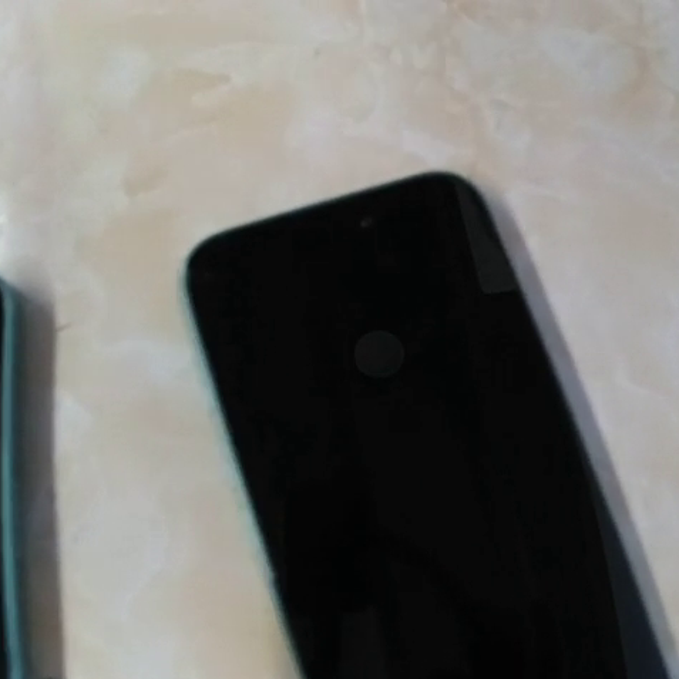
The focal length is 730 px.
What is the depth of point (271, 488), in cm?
14.2
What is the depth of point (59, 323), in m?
0.155
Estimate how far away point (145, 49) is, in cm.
17.7
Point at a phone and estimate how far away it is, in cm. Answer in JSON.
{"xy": [404, 440], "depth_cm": 14.8}
